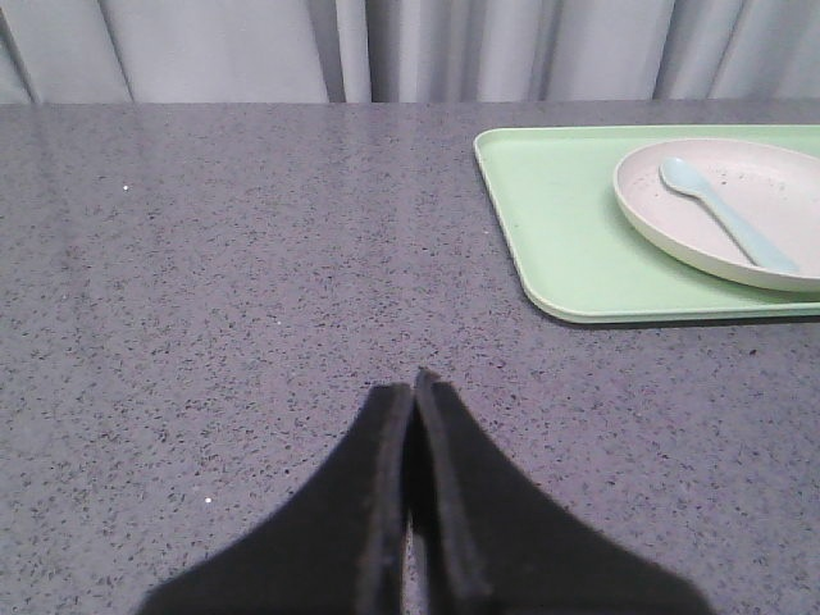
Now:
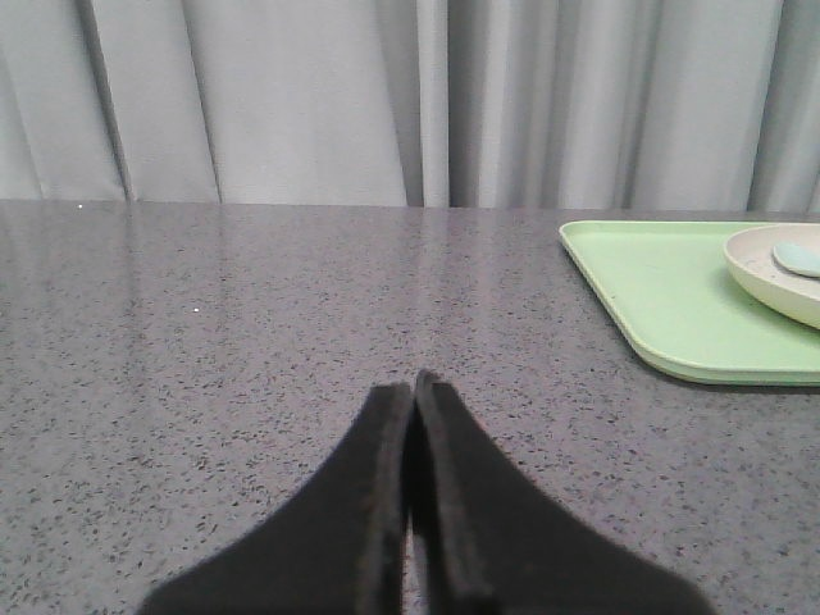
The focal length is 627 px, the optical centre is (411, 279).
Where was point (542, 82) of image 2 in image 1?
out of view
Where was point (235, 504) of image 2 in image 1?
[196, 473]
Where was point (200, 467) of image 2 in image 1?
[162, 439]
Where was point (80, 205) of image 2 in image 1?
out of view
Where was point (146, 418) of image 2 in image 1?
[107, 392]
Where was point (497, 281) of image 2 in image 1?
[414, 207]
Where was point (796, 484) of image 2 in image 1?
[632, 420]
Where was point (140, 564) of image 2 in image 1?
[128, 535]
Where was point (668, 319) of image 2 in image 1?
[559, 250]
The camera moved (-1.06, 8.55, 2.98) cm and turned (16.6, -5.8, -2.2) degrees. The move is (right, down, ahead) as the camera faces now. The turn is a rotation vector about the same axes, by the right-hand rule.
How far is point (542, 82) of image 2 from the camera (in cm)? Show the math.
Same point in image 1: out of view, so can't triangulate
Depth ≈ 62.9 cm
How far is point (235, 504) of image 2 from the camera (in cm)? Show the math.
Same point in image 1: (196, 473)
Lens distortion: small
Without the rotation = (196, 473) rotated by (-16.6, 5.8, 2.2) degrees = (228, 679)
Disparity in y = 679 - 504 = 175 px
Pixels from centre = 679 - 279 = 400 px
Depth = (focal length · move down - pixels from centre · move ahead) / disparity = (627 · 8.55 - 400 · 2.98) / 175 = (5360.85 - 1192) / 175 = 4168.85 / 175 = 23.8 cm
